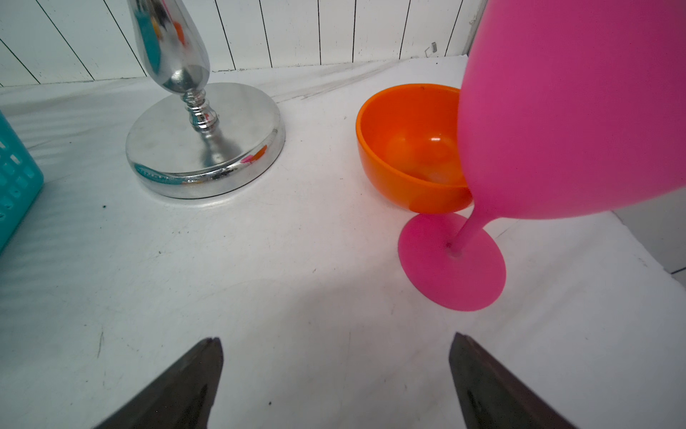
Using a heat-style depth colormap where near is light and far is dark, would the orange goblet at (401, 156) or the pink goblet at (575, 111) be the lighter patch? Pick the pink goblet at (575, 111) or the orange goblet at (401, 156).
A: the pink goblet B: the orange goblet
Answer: A
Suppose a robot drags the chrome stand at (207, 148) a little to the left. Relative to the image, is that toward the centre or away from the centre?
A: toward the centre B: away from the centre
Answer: B
